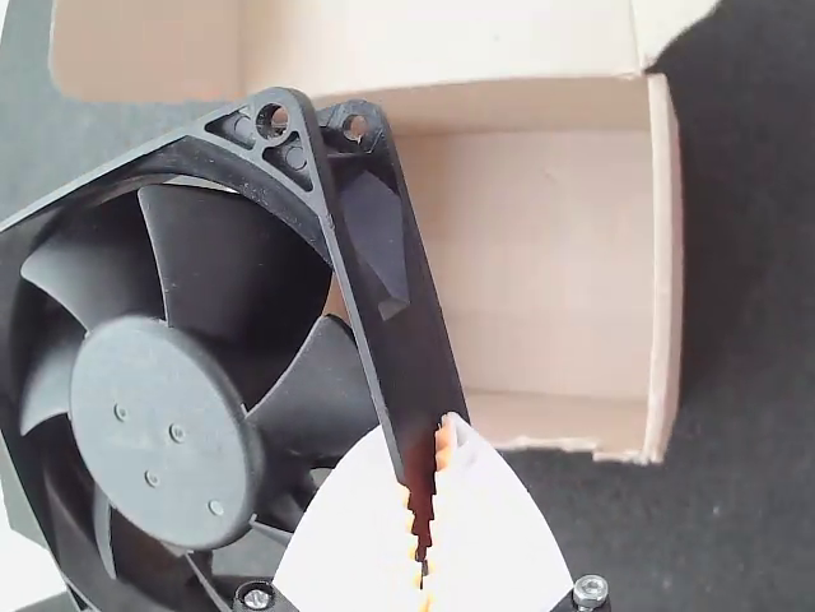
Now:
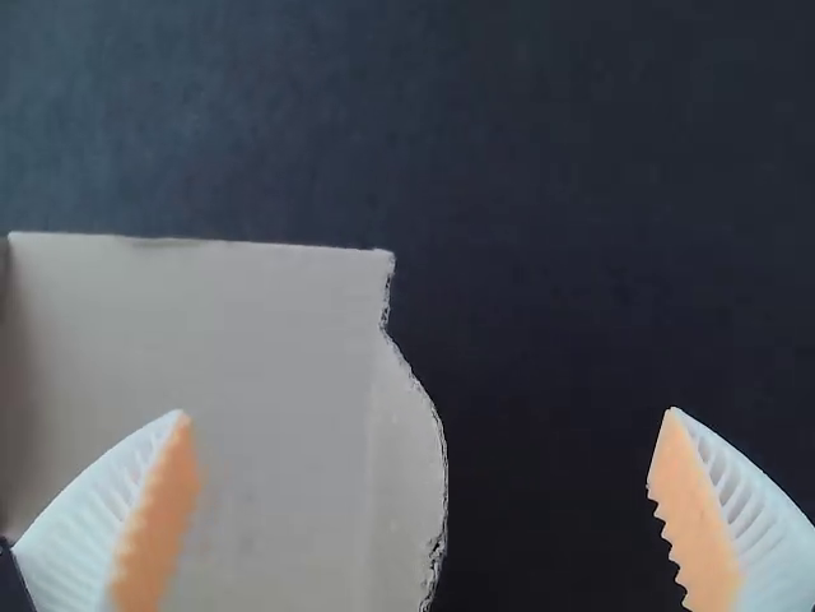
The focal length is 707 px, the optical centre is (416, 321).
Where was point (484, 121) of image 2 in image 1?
out of view
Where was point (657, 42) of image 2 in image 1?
out of view
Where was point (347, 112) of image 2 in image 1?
out of view
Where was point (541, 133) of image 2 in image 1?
out of view
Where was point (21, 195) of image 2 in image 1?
out of view
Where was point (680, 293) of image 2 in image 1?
out of view
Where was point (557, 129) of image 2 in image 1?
out of view
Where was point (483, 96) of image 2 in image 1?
out of view
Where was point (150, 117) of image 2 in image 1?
out of view
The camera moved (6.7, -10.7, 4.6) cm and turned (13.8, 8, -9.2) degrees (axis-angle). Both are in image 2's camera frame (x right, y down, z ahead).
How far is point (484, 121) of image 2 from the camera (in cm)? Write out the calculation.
Match in image 1: out of view, so can't triangulate
Estimated depth ≈ 30.9 cm
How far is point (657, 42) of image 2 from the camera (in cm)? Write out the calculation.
Match in image 1: out of view, so can't triangulate
Estimated depth ≈ 29.4 cm
